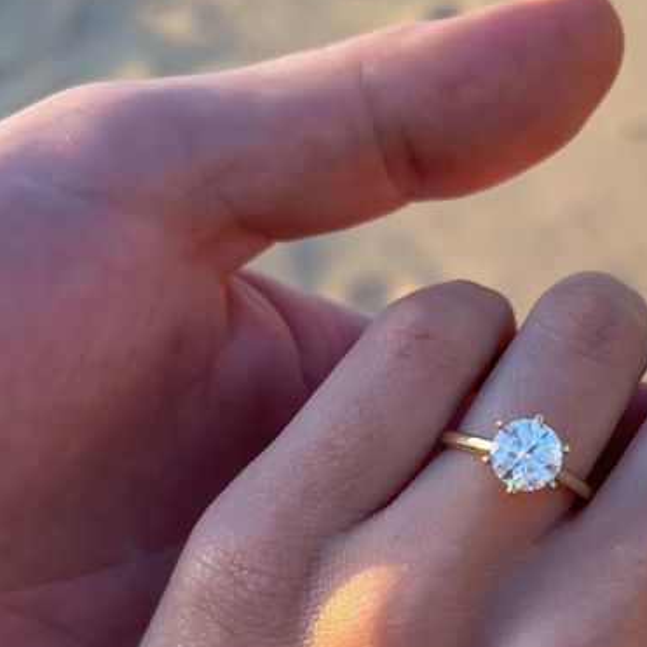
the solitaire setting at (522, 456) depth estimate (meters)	0.27
